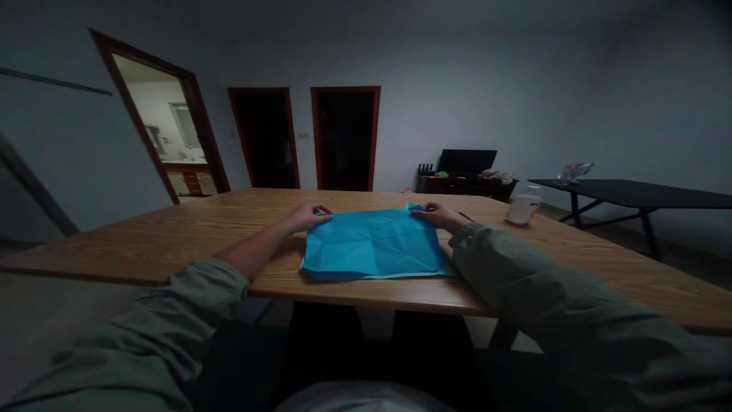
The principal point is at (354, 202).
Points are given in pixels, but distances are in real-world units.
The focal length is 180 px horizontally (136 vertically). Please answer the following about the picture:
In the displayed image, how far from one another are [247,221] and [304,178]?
230.3 centimetres

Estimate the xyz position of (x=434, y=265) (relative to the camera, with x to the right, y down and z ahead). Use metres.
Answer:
(0.149, 0.154, 0.331)

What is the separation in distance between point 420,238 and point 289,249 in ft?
0.943

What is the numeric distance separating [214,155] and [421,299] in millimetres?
2809

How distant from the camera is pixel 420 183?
241.0 cm

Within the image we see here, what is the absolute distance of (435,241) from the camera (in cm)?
37.2

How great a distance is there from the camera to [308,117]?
2.347 m

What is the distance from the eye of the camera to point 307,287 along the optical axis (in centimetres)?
29.2

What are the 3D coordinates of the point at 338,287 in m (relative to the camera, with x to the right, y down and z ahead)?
(-0.026, 0.182, 0.291)

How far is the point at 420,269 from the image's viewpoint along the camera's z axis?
32.7cm

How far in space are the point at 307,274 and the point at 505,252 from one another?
319 millimetres

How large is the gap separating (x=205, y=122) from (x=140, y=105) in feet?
3.537

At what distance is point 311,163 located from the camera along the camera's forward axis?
2.597 meters

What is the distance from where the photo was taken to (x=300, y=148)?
8.360ft

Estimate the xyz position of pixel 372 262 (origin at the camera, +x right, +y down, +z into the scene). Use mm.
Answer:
(36, 151, 345)

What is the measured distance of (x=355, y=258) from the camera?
354 mm

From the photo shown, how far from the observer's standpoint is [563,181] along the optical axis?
4.576 ft
